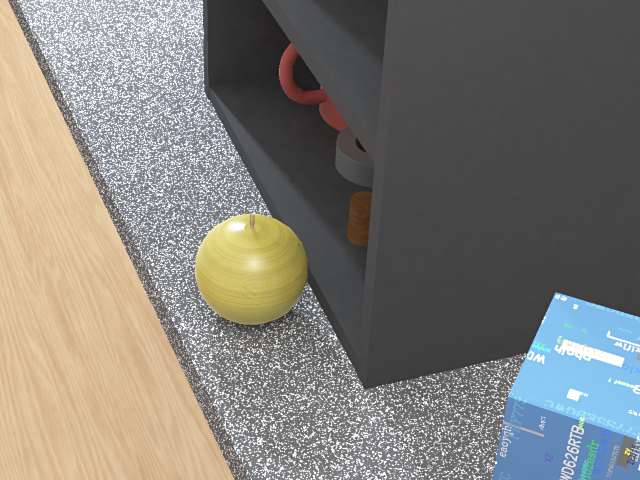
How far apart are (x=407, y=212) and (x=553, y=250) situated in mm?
107

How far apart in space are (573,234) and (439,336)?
0.319 ft

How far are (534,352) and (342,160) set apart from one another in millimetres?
415

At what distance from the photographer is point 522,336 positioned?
738 mm

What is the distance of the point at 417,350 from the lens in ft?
2.339

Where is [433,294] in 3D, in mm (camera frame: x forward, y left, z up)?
(690, -64, -31)

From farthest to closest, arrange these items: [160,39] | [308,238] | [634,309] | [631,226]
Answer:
[160,39] → [308,238] → [634,309] → [631,226]

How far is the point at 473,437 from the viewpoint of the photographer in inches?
27.18

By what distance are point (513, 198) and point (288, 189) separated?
8.99 inches

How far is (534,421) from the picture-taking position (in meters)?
0.449

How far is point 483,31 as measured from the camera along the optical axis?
0.592 m

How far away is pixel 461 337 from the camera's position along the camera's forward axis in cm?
71.9

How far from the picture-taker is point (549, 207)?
68.0 cm

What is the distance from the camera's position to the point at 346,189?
0.858 m

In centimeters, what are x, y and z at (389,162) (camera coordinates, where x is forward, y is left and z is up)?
(62.1, -3.5, 4.0)

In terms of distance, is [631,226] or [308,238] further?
[308,238]

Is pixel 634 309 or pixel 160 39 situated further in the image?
pixel 160 39
